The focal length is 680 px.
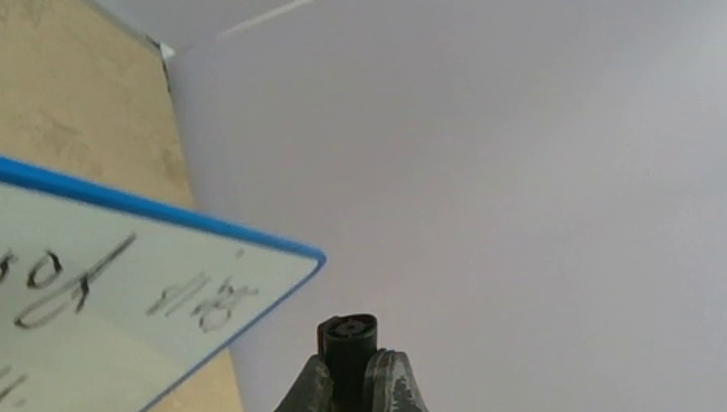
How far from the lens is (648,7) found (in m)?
0.745

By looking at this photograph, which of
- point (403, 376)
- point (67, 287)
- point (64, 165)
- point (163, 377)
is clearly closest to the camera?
point (403, 376)

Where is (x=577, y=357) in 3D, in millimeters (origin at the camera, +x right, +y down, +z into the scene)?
(223, 157, 688)

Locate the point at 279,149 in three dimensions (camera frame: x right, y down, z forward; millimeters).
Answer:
(-100, -66, 832)

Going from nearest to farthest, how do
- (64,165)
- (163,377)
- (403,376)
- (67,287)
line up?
(403,376)
(67,287)
(163,377)
(64,165)

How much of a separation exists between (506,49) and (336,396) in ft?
2.308

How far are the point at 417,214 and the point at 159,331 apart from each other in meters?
0.463

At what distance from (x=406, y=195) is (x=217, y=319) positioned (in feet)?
1.388

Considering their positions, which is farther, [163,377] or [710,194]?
[710,194]

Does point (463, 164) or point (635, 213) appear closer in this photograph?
point (635, 213)

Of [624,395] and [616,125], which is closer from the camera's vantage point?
[624,395]

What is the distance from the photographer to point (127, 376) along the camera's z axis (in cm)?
36.1

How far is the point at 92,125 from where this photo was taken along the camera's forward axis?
25.15 inches

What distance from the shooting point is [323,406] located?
114mm

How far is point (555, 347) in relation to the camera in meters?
0.696

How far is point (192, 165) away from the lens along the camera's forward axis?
0.860 meters

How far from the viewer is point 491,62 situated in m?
0.781

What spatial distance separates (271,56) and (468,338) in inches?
16.56

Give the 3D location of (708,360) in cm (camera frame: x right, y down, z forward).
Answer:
(34.5, 15.4, 65.2)

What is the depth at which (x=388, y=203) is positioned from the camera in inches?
30.68

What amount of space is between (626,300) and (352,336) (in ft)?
2.029

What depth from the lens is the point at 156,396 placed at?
433 mm

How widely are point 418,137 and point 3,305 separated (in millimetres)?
601
